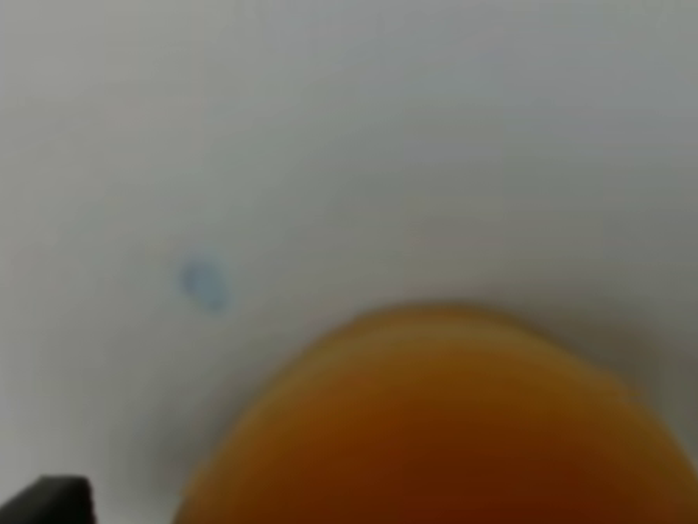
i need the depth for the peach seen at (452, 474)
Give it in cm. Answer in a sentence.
Its depth is about 9 centimeters.
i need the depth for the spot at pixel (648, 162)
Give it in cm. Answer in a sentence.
Its depth is about 12 centimeters.
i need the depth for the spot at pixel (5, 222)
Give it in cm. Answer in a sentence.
Its depth is about 12 centimeters.
